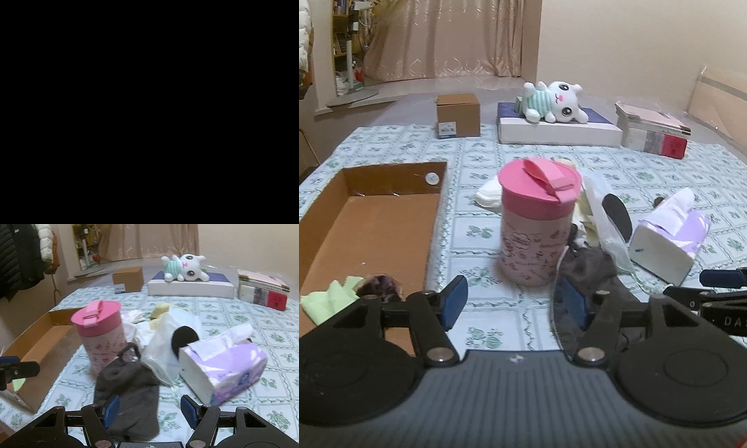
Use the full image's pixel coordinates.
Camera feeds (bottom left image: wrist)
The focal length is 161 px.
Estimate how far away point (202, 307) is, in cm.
51.8
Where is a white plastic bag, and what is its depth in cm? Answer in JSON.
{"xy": [165, 344], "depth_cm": 30.9}
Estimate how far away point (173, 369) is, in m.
0.294
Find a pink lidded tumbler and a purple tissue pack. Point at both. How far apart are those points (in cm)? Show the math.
Pink lidded tumbler: at (101, 336), depth ≈ 25.2 cm
Purple tissue pack: at (221, 366), depth ≈ 21.5 cm
Offset across the image ≈ 18.9 cm
Depth offset = 25.2 - 21.5 = 3.7 cm
Distance = sqrt(offset across the image^2 + depth offset^2) = sqrt(18.9^2 + 3.7^2) = 19.3 cm
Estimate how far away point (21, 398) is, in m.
0.225
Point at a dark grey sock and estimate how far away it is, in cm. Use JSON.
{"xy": [129, 389], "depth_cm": 27.6}
